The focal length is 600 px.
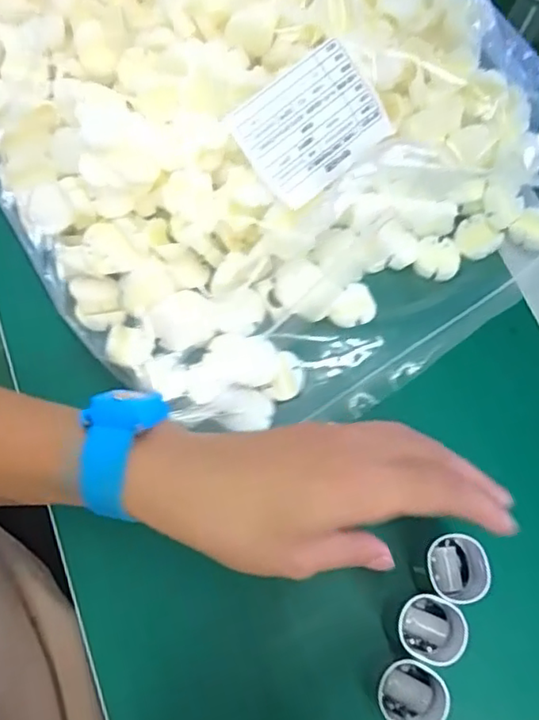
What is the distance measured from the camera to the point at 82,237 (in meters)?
0.327

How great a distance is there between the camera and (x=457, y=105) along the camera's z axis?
35.0cm

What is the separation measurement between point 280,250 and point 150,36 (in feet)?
0.488

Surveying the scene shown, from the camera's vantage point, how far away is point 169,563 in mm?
309

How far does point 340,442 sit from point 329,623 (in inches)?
4.44

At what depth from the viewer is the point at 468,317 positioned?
13.69 inches

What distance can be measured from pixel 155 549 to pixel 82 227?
0.582 feet

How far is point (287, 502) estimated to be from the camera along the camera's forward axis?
0.240 m

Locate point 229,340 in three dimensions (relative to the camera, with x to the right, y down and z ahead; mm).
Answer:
(-22, -11, 329)

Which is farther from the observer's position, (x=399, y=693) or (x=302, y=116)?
(x=302, y=116)

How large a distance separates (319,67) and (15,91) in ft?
0.599

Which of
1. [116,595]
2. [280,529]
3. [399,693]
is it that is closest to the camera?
[280,529]

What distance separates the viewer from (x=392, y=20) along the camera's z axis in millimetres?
345

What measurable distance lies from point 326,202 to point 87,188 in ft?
0.424

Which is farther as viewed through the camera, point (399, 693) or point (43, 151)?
point (43, 151)

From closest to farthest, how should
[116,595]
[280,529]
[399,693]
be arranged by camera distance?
[280,529]
[399,693]
[116,595]

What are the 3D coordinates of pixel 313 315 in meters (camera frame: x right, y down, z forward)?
(0.025, -0.025, 0.337)

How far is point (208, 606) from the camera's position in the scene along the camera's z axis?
1.020 feet

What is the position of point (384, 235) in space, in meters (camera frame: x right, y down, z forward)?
(0.067, -0.072, 0.352)

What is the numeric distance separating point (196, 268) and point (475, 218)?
0.554ft

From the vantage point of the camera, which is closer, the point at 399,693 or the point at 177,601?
the point at 399,693

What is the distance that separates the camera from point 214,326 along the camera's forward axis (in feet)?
1.081

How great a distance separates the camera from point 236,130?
0.306 meters
